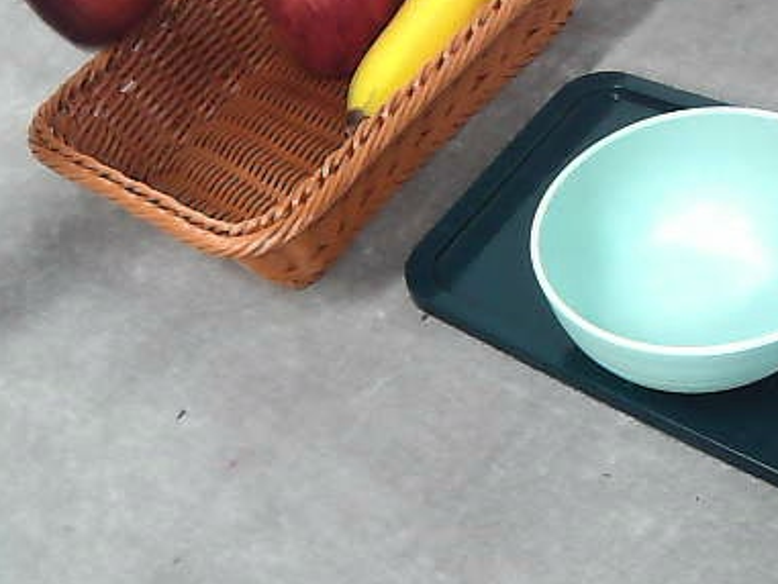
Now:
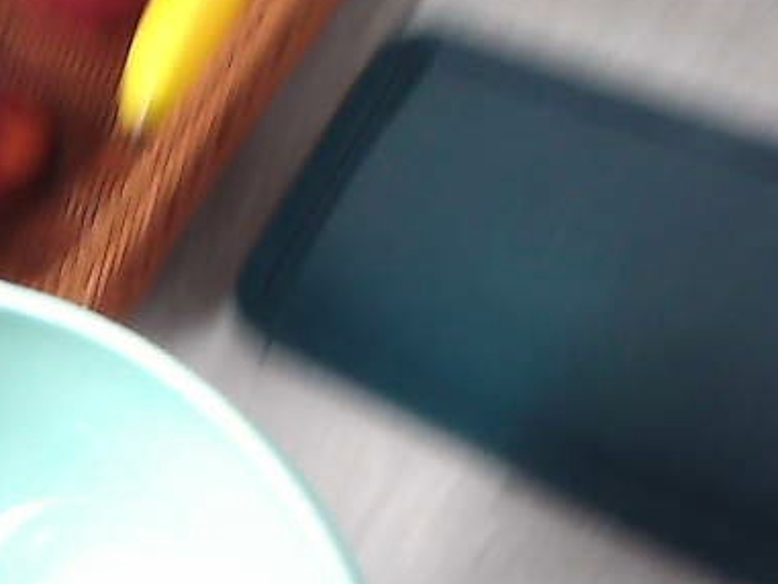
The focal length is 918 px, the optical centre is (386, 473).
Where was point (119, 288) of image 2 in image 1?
[316, 246]
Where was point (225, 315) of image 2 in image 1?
[397, 285]
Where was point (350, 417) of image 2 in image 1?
[496, 365]
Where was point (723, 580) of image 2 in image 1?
out of view
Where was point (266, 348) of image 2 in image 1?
[429, 309]
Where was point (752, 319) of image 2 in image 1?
out of view
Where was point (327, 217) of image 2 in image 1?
[495, 216]
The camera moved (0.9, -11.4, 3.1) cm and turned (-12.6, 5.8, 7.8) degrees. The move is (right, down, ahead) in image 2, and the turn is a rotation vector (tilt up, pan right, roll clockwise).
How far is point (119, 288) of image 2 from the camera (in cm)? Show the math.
Same point in image 1: (316, 246)
Lens distortion: small
Without the rotation = (316, 246) rotated by (12.6, -5.8, -7.8) degrees = (163, 30)
Disparity in y = 30 − 288 = -258 px
Pixels from centre = 30 − 473 = -443 px
Depth = (focal length × move down − pixels from centre × move ahead) ÷ disparity = (918 × (-11.4) − (-443) × 3.1) ÷ (-258) = (-10465.2 − (-1373.3)) ÷ (-258) = -9091.9 ÷ (-258) = 35.2 cm
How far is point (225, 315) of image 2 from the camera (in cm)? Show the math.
Same point in image 1: (397, 285)
Lens distortion: small
Without the rotation = (397, 285) rotated by (12.6, -5.8, -7.8) degrees = (259, 67)
Disparity in y = 67 − 315 = -248 px
Pixels from centre = 67 − 473 = -406 px
Depth = (focal length × move down − pixels from centre × move ahead) ÷ disparity = (918 × (-11.4) − (-406) × 3.1) ÷ (-248) = (-10465.2 − (-1258.6)) ÷ (-248) = -9206.6 ÷ (-248) = 37.1 cm
